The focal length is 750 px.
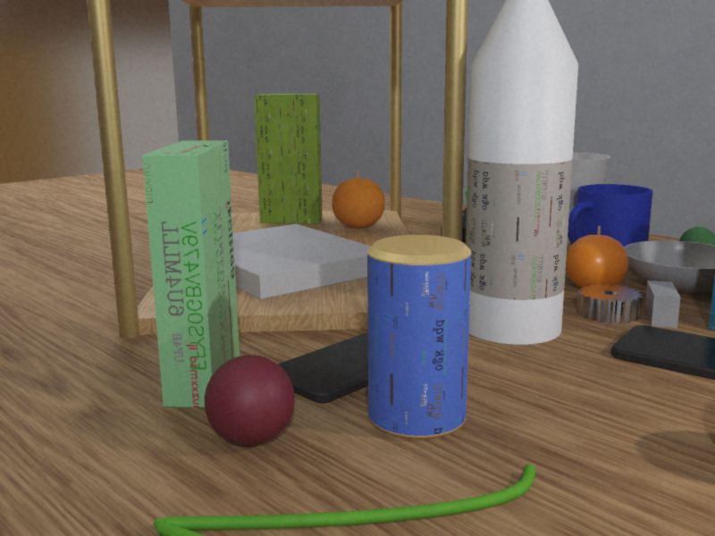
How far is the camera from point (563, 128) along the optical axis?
1.989 ft

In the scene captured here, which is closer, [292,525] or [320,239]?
[292,525]

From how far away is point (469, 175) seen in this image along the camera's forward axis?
64.4 centimetres

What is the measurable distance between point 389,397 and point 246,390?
91mm

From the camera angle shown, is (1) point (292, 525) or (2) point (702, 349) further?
(2) point (702, 349)

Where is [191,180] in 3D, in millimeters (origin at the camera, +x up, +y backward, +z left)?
(57, -488, 108)

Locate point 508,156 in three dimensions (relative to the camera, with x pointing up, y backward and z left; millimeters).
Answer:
(90, -607, -122)

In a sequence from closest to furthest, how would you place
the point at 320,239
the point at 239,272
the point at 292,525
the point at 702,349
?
1. the point at 292,525
2. the point at 702,349
3. the point at 239,272
4. the point at 320,239

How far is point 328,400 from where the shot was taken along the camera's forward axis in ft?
1.751

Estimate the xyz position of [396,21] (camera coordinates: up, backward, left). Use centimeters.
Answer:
(35.9, -109.2, -5.7)

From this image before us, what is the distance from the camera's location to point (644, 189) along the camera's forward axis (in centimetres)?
93.3

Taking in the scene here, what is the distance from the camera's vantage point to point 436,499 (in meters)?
0.414

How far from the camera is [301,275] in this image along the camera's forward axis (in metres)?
0.747

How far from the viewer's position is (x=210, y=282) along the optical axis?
0.519 meters

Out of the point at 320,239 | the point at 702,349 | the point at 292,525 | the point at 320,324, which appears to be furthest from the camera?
the point at 320,239

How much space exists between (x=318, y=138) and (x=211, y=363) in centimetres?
59.5

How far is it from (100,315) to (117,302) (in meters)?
0.081

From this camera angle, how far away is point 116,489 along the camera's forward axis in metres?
0.428

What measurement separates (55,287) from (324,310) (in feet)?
1.099

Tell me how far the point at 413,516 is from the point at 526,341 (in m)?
0.284

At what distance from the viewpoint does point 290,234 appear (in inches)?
35.21

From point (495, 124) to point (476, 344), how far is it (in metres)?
0.186
